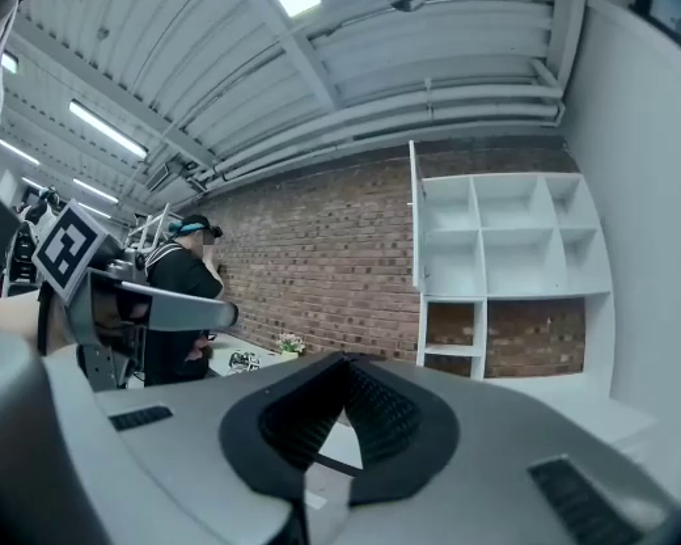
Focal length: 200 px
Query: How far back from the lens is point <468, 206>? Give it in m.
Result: Along the camera's viewing axis, point <468, 206> is 1.035 m out.
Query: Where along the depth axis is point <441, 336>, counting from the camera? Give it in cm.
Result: The range from the camera to point <441, 336> is 107.6 cm.
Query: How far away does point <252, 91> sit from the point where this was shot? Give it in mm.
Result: The range from the camera to point <252, 91> is 1302 mm.
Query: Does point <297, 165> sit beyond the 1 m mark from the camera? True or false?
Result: True.
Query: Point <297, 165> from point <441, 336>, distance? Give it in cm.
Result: A string stretched from point <297, 165> to point <441, 336> would measure 202.6 cm.
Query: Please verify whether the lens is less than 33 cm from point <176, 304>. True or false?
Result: True.
